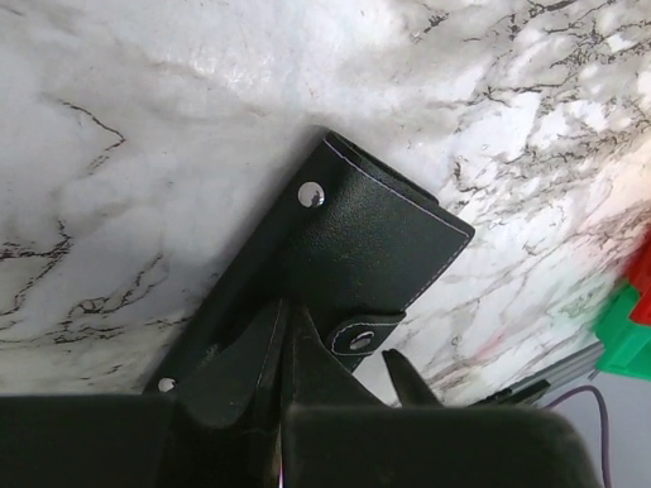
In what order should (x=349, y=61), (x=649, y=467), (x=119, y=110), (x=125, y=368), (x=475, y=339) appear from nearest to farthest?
(x=119, y=110)
(x=349, y=61)
(x=125, y=368)
(x=475, y=339)
(x=649, y=467)

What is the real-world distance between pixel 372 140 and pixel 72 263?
0.283ft

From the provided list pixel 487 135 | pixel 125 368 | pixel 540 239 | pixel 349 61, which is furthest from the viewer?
pixel 540 239

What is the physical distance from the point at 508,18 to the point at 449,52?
0.87 inches

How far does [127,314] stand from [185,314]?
0.02 metres

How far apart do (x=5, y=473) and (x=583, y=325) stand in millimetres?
562

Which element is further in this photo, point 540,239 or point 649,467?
point 649,467

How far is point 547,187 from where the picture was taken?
0.24 m

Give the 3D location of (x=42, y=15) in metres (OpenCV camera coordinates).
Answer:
(-0.046, -0.037, 0.078)

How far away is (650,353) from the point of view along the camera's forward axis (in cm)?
54.0

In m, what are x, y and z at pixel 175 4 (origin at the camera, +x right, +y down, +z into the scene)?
(-0.027, -0.044, 0.089)

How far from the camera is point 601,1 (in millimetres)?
165

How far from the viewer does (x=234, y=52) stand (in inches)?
4.02

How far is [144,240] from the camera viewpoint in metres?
0.12

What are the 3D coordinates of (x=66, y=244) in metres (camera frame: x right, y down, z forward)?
(-0.058, 0.000, 0.107)

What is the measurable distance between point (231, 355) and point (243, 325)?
48 millimetres

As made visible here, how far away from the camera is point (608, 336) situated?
0.53 metres

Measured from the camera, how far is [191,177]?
0.12 metres

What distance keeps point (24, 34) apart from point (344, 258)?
95mm

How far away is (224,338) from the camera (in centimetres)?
14.7

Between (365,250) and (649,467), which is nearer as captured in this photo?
(365,250)

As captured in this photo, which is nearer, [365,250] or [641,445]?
[365,250]

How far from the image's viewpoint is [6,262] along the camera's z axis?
0.10 metres
